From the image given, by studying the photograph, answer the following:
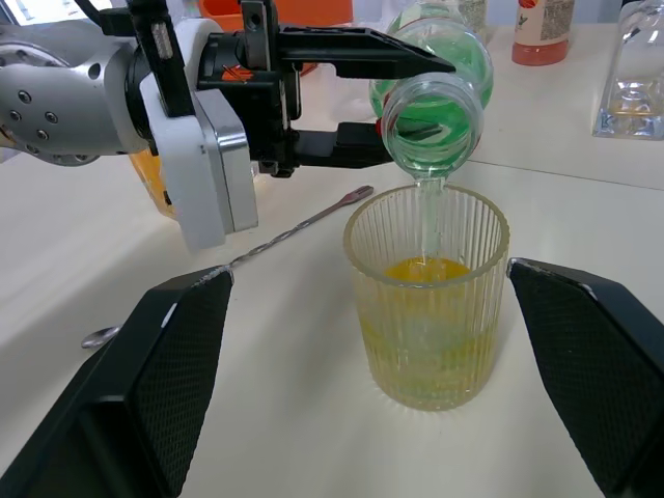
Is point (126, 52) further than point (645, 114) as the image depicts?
No

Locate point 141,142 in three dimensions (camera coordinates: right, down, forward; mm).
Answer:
(-88, -48, 186)

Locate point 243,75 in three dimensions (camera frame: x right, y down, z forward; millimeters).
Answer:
(-36, -70, 165)

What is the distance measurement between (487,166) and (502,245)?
22.5 centimetres

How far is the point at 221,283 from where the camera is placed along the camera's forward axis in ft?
0.308

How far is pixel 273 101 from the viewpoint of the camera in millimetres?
168

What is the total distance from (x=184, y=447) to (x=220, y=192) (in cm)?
9.1

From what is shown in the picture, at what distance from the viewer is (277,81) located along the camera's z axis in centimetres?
16.6

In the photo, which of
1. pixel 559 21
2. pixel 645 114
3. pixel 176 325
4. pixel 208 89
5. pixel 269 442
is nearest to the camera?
pixel 176 325

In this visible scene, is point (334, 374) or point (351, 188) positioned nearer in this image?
point (334, 374)

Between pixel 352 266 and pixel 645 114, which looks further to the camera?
pixel 645 114

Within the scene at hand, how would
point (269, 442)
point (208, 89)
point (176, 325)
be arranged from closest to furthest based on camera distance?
point (176, 325) → point (208, 89) → point (269, 442)

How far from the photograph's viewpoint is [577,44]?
54.3 centimetres

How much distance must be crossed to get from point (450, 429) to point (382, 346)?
0.202 feet

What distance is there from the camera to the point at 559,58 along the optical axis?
19.67 inches

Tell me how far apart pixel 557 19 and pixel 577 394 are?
52.4 cm

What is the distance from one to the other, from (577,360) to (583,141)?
0.367 metres

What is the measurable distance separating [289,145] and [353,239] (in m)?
0.056

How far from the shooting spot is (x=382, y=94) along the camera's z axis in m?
0.179

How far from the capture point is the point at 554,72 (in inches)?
19.14

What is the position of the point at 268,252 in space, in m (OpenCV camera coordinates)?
(-0.051, 0.005, 0.325)

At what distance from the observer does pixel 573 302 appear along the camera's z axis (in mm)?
76

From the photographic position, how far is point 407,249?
203mm
